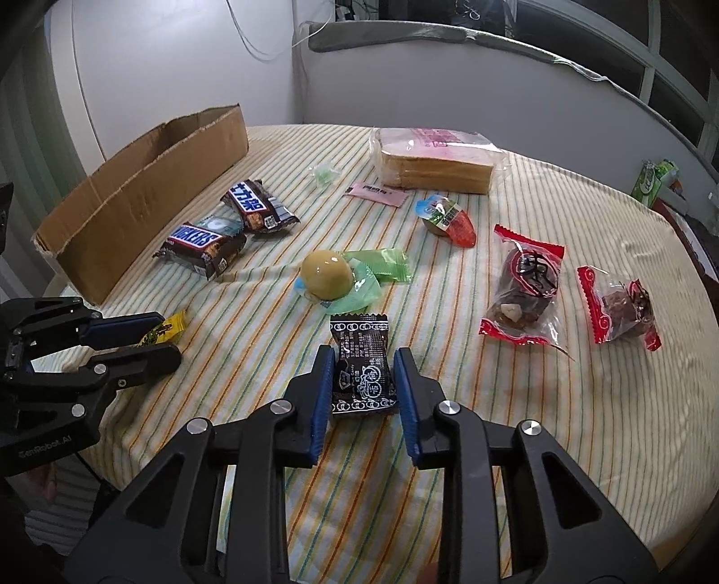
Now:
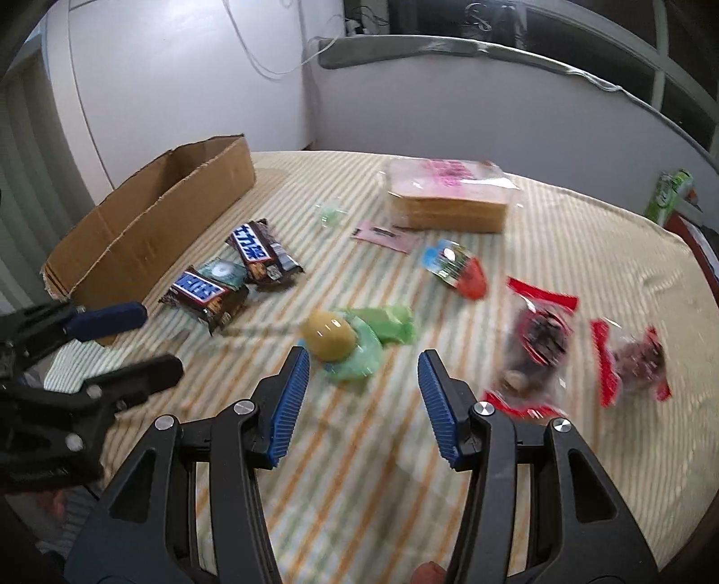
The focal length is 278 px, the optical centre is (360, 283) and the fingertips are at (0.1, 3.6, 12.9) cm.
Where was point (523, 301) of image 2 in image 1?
[512, 244]
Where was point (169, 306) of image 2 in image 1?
[164, 260]
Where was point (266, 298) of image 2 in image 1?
[262, 246]
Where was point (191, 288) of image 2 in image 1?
[187, 237]
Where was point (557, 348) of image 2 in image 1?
[548, 284]
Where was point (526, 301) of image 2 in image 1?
[516, 243]
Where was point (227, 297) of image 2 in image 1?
[224, 243]
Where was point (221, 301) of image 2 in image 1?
[218, 246]
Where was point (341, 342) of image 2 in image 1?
[338, 278]
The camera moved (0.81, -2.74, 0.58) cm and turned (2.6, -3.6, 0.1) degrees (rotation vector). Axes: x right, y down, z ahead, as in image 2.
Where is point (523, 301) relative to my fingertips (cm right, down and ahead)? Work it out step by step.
Same point in image 1: (512, 244)
Lens distortion: too large to triangulate
Estimated depth ≈ 14.3 cm
Right of the camera ≈ 9.6 cm
Down from the camera ≈ 1.0 cm
From the fingertips = (right, down, depth) − fingertips = (9.6, 1.0, 14.3) − (0.1, 3.6, 12.9) = (9.5, -2.6, 1.4) cm
Between the fingers? no
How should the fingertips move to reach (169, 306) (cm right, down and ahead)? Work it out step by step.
Same point in image 1: (164, 260)
Lens distortion: too large to triangulate
Estimated depth ≈ 18.2 cm
Right of the camera ≈ -15.1 cm
Down from the camera ≈ 1.8 cm
From the fingertips = (right, down, depth) − fingertips = (-15.1, 1.8, 18.2) − (0.1, 3.6, 12.9) = (-15.2, -1.8, 5.3) cm
Between the fingers? no
